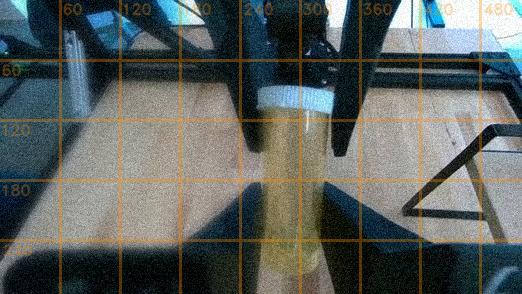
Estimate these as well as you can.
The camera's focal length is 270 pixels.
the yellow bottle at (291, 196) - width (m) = 0.021
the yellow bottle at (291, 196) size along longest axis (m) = 0.064
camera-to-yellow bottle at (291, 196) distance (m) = 0.090
